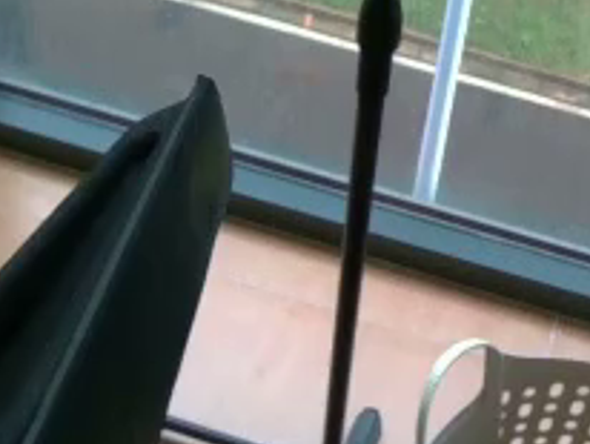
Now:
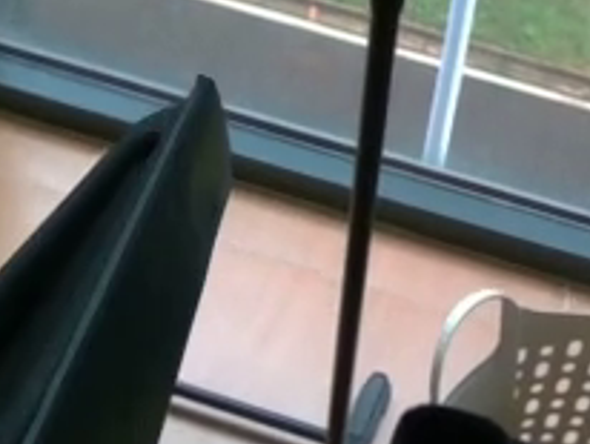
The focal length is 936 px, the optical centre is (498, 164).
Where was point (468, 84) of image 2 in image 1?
[463, 91]
